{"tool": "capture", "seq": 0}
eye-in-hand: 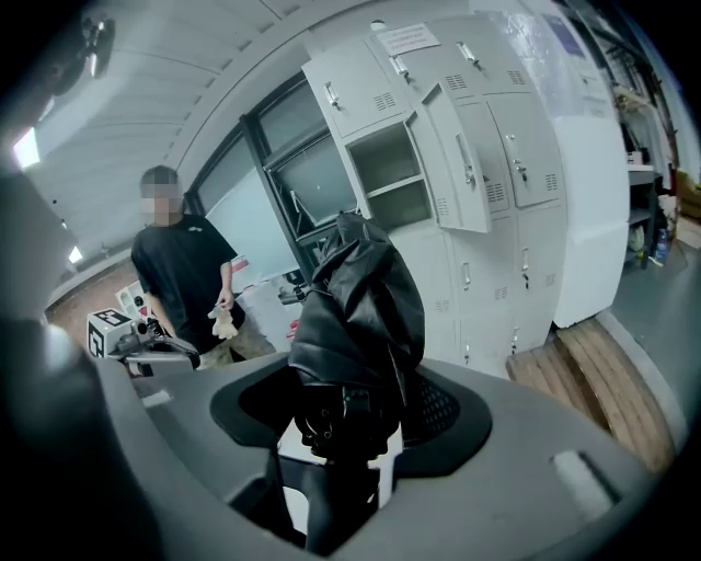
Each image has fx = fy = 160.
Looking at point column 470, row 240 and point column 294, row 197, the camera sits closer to point column 470, row 240.
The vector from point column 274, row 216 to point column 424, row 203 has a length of one hundred forty-seven centimetres.
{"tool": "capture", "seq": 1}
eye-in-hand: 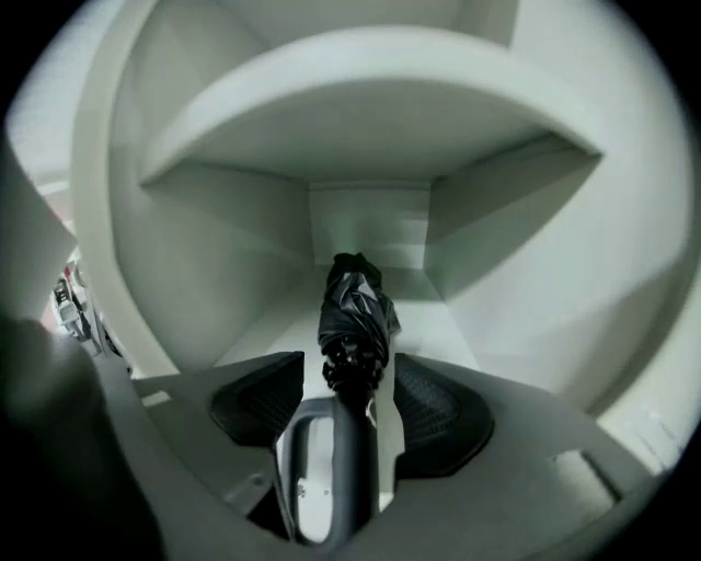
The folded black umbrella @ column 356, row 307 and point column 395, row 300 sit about sixteen centimetres from each other.
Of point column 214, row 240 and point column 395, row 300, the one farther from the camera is point column 395, row 300.
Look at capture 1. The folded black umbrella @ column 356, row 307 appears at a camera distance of twelve centimetres.
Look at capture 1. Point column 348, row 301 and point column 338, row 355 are four centimetres apart.
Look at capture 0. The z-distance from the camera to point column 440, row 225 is fifty-seven centimetres.
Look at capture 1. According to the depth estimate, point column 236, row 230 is seventeen centimetres from the camera.
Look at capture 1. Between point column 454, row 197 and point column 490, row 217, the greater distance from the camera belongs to point column 454, row 197.
